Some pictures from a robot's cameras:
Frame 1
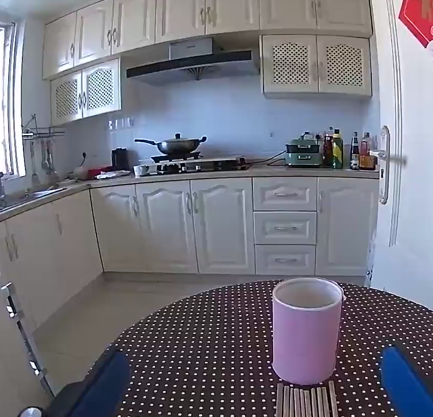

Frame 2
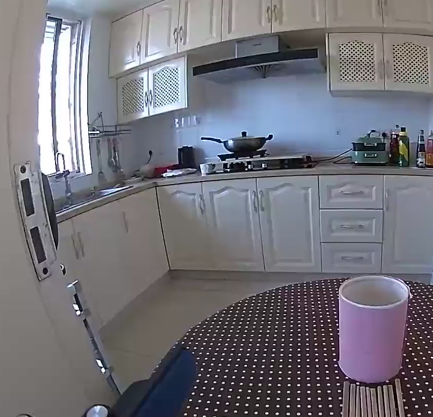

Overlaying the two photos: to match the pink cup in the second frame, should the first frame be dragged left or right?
Right
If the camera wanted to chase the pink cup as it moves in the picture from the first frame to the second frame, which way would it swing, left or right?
Right
